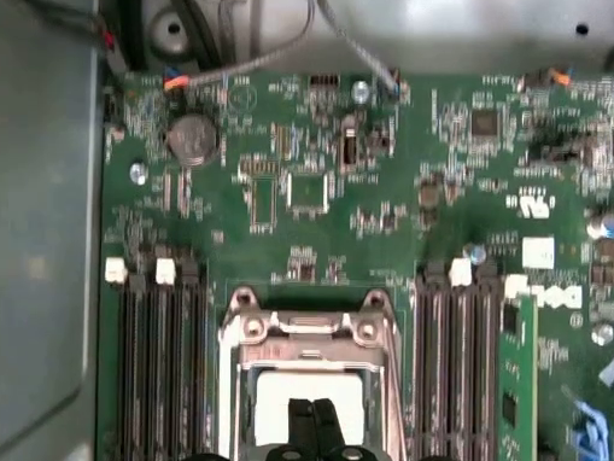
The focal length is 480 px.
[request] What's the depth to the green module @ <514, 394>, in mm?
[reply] approximately 184 mm
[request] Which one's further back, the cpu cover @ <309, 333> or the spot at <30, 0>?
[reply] the cpu cover @ <309, 333>
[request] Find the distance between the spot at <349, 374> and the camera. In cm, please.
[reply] approximately 19.5 cm
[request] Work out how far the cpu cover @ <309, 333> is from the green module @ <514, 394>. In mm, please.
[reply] approximately 80 mm
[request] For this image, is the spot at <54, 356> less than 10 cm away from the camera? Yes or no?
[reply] no
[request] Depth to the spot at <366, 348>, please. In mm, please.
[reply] approximately 197 mm
